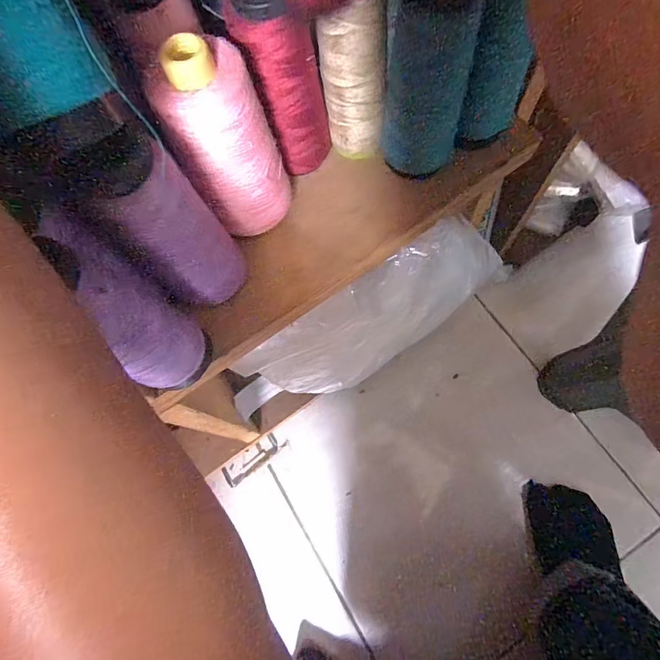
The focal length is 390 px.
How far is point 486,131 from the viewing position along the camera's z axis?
0.24 metres

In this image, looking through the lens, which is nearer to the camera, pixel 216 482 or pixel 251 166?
pixel 251 166

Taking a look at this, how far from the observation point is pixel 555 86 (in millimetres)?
208

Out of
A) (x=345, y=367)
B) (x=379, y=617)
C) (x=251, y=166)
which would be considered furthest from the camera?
(x=379, y=617)

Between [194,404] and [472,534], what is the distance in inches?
15.94

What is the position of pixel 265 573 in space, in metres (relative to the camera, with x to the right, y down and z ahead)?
(-0.086, 0.327, 0.539)

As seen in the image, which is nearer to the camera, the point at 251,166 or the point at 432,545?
the point at 251,166

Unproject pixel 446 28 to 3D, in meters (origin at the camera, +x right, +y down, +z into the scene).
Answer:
(0.066, -0.171, 0.215)

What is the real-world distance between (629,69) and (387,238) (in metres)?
0.15

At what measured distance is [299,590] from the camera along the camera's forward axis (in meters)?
0.54

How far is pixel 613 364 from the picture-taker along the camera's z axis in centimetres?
25.8

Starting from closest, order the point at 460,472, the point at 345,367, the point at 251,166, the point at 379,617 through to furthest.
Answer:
the point at 251,166 → the point at 345,367 → the point at 379,617 → the point at 460,472

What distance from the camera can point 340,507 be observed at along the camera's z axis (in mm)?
554

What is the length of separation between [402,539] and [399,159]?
48.7 centimetres

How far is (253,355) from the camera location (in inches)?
13.00

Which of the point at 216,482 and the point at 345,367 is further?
the point at 216,482

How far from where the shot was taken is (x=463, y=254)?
0.40 m

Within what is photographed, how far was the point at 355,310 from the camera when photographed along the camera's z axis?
1.095 ft

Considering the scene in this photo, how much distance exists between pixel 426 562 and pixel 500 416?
0.22 metres

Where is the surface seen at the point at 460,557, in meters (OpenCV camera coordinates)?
(0.172, 0.298, 0.517)

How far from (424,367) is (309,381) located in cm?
24.7

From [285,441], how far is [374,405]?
13.9 centimetres

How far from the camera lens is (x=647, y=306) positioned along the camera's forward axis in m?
0.23
